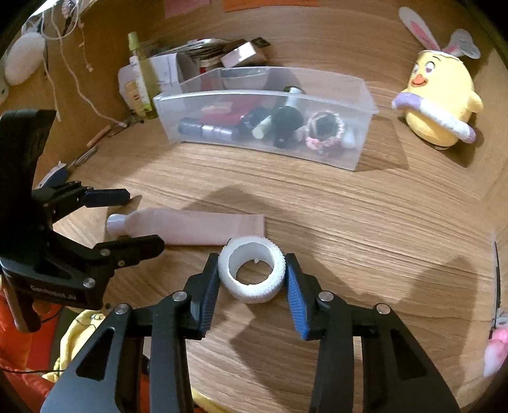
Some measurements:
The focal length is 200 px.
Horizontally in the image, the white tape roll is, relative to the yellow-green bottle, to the right.
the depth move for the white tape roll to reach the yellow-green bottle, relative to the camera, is farther
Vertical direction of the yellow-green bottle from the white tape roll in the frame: up
